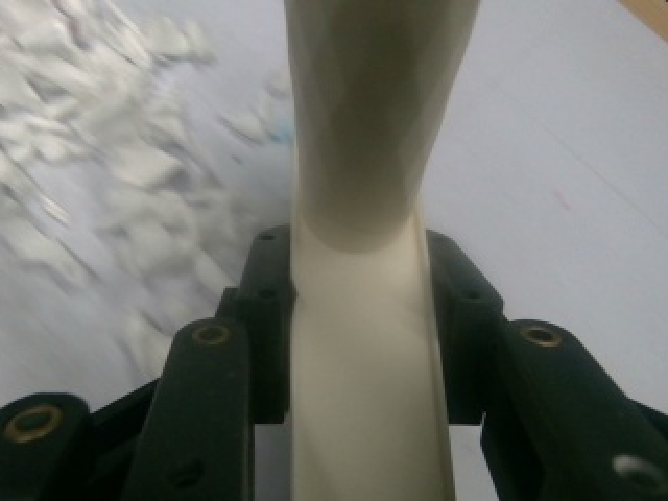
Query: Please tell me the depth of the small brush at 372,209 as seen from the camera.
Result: 9.1 cm
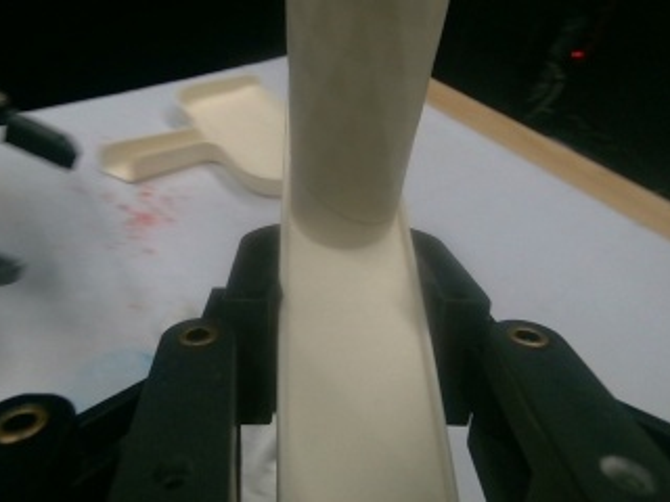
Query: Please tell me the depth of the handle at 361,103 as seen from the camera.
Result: 7.7 cm
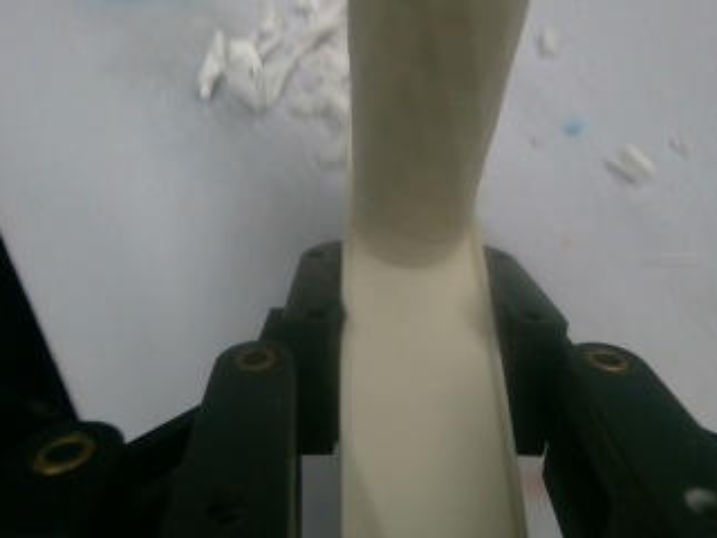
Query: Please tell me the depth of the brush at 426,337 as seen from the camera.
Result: 8.4 cm
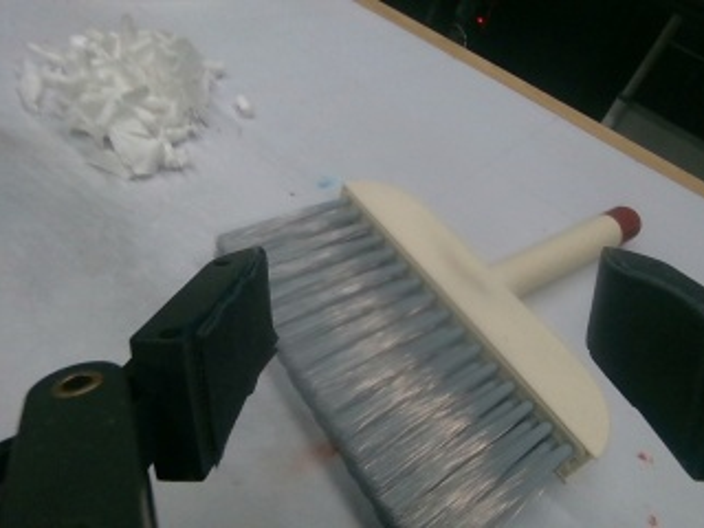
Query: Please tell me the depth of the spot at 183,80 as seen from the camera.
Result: 31.0 cm
